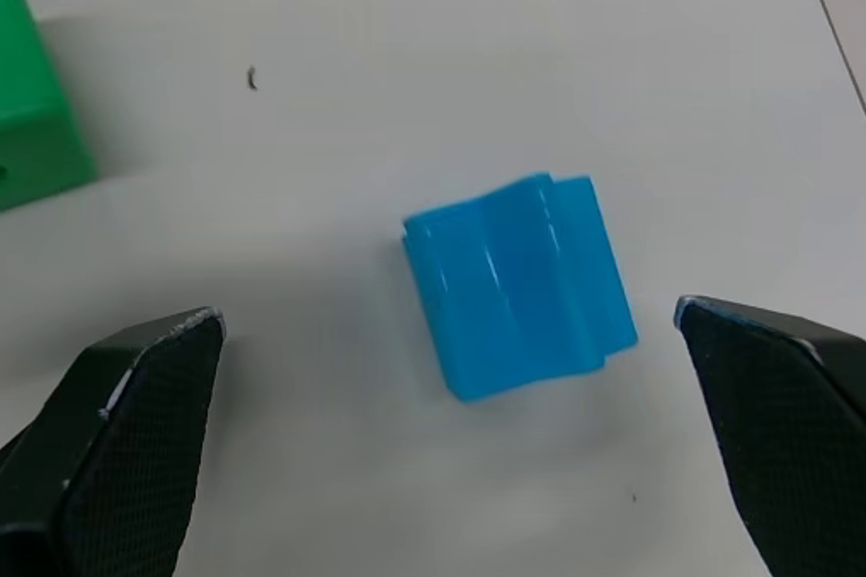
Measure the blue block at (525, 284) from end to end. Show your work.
Actual size ≈ 3.2 cm
Opposite edges: (426, 315), (615, 258)
Size in the image = sqrt((615 - 426)^2 + (315 - 258)^2) = 197 px
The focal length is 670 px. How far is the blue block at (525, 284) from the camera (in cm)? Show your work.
Depth = focal length * actual size / size in the image = 670 * 3.2 / 197 = 10.9 cm
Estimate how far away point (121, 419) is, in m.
0.065
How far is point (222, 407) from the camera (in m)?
0.104
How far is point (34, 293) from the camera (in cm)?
10.1
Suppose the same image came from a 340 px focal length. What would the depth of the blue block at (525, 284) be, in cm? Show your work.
Depth = focal length * actual size / size in the image = 340 * 3.2 / 197 = 5.5 cm
